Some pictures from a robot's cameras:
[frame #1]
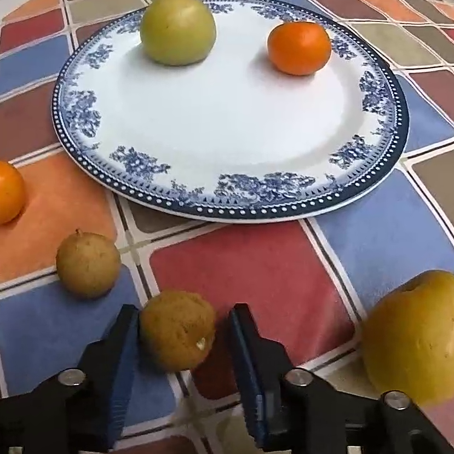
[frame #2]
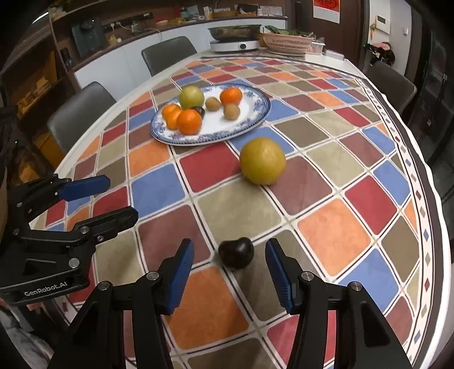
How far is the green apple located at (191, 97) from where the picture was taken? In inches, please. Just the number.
10.9

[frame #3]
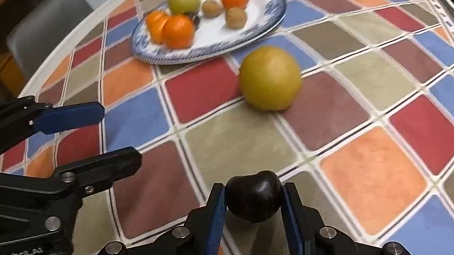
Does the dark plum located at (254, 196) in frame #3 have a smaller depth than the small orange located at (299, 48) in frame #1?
Yes.

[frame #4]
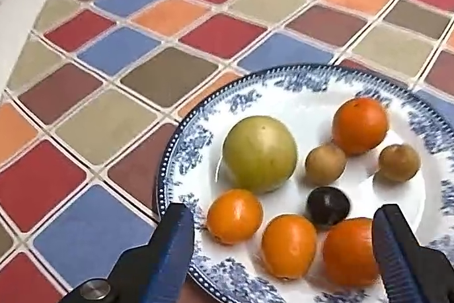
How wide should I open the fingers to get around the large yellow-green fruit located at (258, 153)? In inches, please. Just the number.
1.8

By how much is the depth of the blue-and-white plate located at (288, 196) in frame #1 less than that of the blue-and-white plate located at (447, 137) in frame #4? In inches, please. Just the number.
6.0

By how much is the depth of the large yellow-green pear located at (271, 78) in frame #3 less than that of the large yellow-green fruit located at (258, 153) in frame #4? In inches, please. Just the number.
3.5

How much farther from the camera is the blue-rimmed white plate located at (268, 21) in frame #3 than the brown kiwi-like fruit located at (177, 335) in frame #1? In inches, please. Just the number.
5.4

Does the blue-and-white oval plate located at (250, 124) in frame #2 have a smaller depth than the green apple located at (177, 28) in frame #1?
No.

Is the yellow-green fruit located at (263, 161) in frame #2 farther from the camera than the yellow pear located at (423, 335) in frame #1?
Yes.

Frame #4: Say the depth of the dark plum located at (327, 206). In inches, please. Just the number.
9.3

